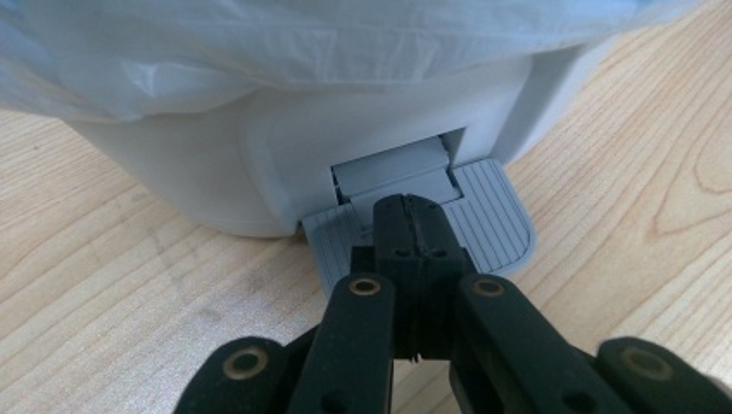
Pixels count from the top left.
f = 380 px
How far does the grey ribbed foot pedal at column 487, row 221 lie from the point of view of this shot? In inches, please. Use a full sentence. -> The range from the camera to the grey ribbed foot pedal at column 487, row 221 is 4.0 in.
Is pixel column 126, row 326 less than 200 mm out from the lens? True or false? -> true
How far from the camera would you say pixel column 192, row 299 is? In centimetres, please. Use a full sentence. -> Pixel column 192, row 299 appears at a camera distance of 11.9 cm.
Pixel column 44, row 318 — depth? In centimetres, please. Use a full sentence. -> Looking through the camera, pixel column 44, row 318 is about 11.8 cm away.
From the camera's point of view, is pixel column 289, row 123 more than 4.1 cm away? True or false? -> true
